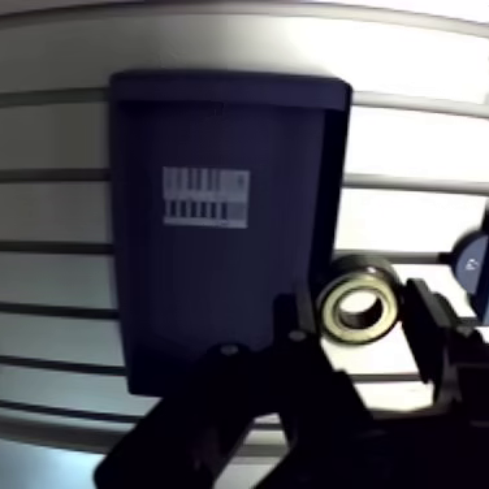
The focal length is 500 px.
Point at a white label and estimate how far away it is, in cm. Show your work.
Location: (206, 193)
Edge pixels: (163, 195), (247, 199)
Size in pixels = √((247 − 163)² + (199 − 195)²) = 84 px
Physical size ≈ 5.0 cm
Distance = focal length × physical size / size in pixels = 500 × 5.0 / 84 = 29.8 cm
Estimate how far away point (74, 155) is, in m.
0.285
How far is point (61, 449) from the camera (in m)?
0.372
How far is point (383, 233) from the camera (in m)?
0.311
